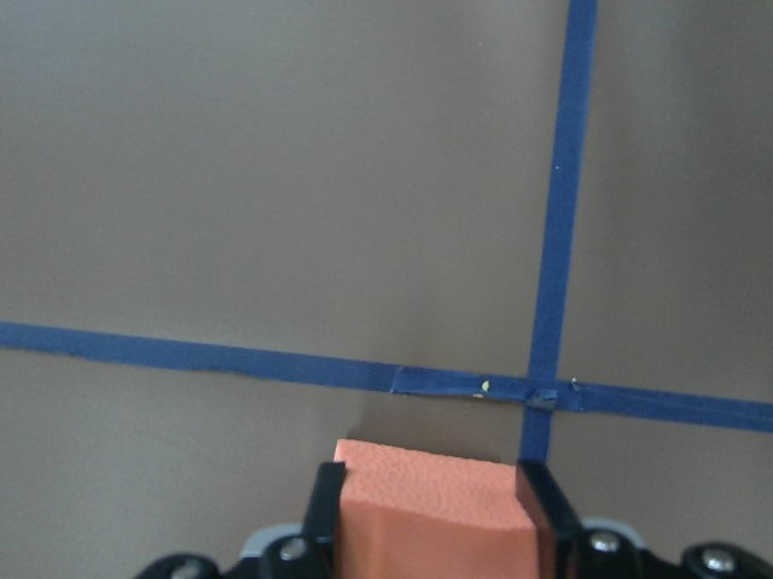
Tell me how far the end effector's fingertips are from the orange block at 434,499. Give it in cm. 1.1 cm
